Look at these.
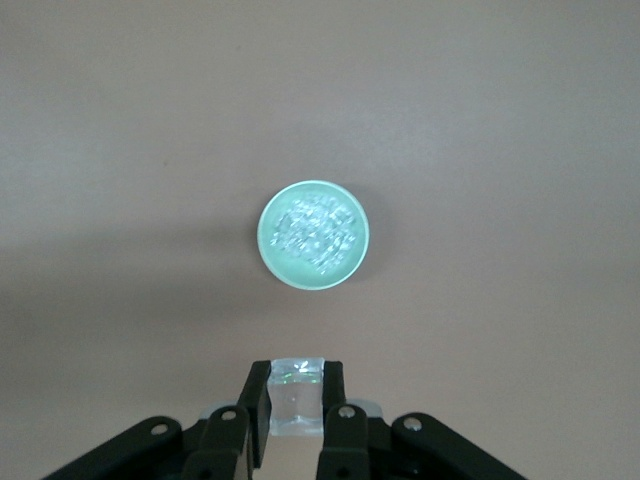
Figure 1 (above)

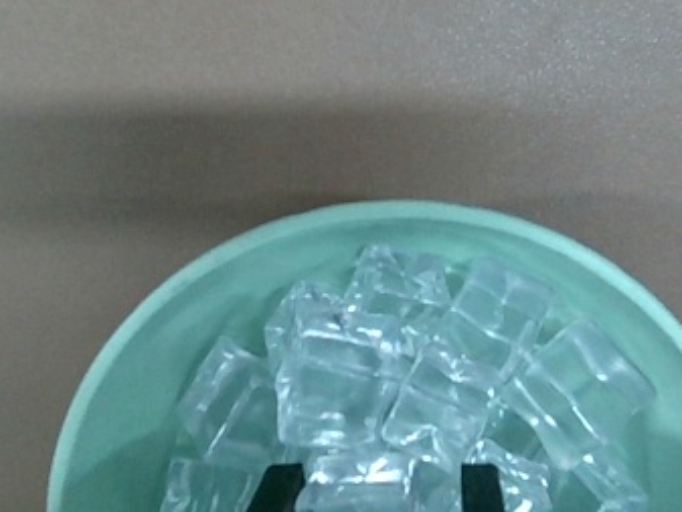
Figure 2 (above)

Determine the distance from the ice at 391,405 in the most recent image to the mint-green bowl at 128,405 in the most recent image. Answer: Close to 2.1 inches.
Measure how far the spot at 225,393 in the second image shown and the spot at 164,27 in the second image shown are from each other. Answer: Just about 3.4 inches.
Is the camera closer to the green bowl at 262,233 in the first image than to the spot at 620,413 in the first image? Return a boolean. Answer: true
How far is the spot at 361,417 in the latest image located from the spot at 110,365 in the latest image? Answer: About 2.1 inches, straight-line.
